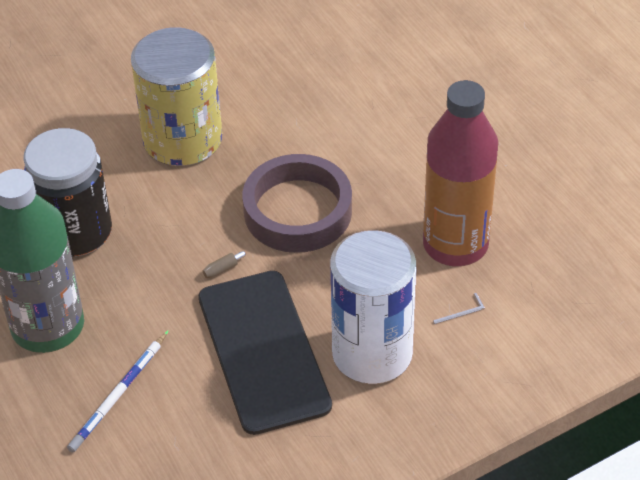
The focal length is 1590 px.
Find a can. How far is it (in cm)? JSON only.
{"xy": [372, 306], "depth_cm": 121.7}
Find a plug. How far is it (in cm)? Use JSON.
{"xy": [222, 264], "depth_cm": 137.0}
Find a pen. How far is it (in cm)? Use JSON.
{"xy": [115, 394], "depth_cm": 128.8}
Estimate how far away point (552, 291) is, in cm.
135.8
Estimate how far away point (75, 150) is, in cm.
133.5
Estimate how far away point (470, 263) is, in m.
1.38
